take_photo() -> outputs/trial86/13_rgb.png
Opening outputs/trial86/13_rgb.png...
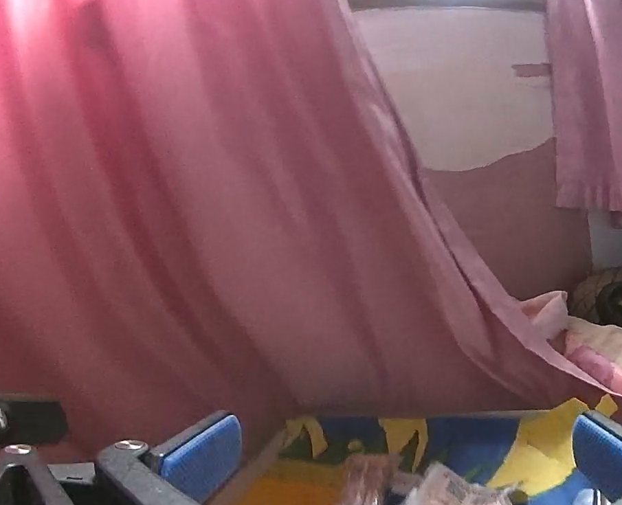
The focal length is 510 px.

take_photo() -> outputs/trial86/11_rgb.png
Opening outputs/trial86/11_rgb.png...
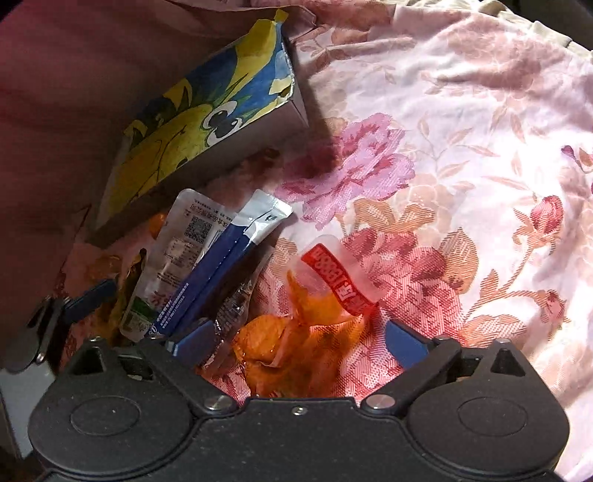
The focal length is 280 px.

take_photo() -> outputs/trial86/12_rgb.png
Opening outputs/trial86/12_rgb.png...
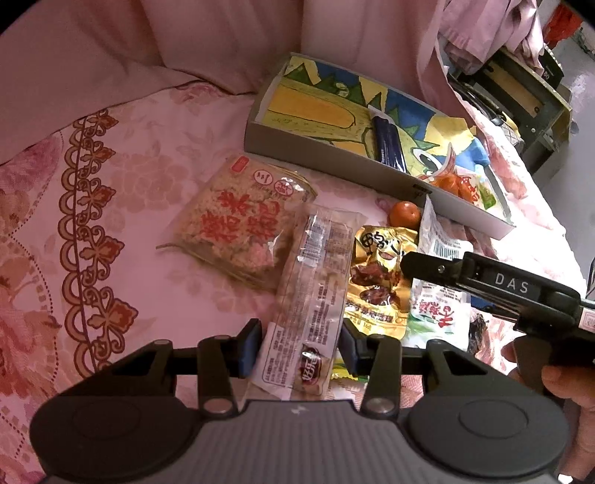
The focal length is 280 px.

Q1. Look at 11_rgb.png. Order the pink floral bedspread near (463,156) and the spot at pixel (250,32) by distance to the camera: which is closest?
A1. the pink floral bedspread near (463,156)

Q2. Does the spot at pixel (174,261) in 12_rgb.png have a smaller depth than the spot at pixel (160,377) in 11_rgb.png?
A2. no

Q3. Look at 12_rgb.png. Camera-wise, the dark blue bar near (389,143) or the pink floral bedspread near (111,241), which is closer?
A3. the pink floral bedspread

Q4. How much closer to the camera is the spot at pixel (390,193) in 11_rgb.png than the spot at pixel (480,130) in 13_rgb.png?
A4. 520 millimeters

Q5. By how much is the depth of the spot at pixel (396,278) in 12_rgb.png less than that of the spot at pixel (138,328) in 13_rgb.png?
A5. 392 millimeters

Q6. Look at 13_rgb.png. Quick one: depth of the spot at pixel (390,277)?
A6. 563 millimeters

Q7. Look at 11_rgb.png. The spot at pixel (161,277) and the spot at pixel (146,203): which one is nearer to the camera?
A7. the spot at pixel (161,277)

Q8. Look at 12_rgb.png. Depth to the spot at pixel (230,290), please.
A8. 175 millimeters

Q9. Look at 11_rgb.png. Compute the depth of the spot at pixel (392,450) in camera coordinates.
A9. 42 millimeters

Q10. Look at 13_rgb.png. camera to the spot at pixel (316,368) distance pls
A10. 579 millimeters

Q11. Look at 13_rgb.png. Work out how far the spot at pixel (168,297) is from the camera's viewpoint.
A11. 603 millimeters

